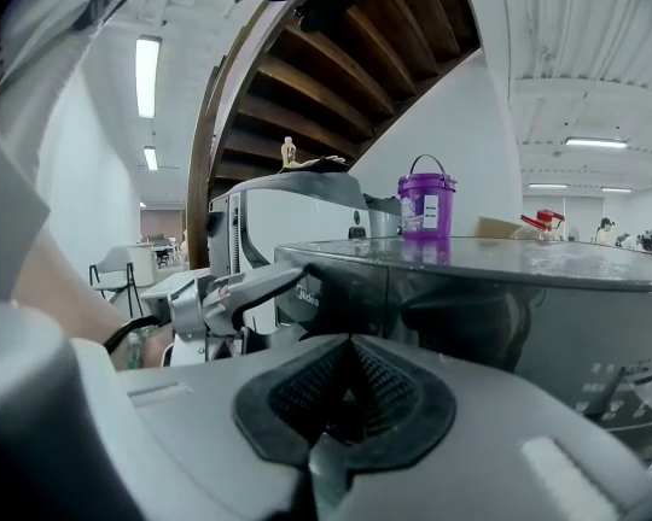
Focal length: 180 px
(1) For this image, determine the depth of pixel (x=446, y=296).
Solution: 0.09 m
(2) If you measured from the camera, how much farther would pixel (x=201, y=238) be than pixel (x=327, y=199)?
Solution: 0.75 m
(3) Compare the depth of pixel (x=418, y=164) and pixel (x=518, y=234). Which is farther?
Solution: pixel (x=418, y=164)
(4) What is the depth value of pixel (x=355, y=109)?
Solution: 1.22 m
(5) what depth is pixel (x=380, y=118) at
Solution: 1.34 m
